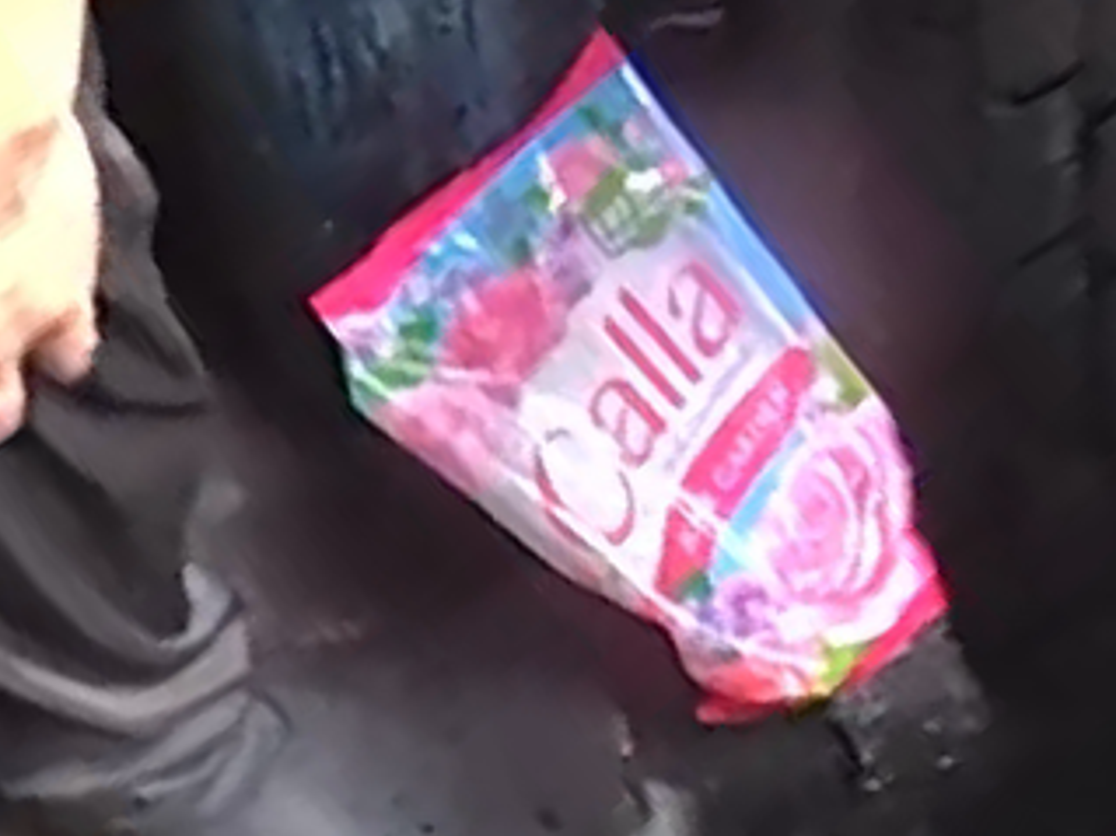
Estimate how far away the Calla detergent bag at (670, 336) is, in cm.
94.4
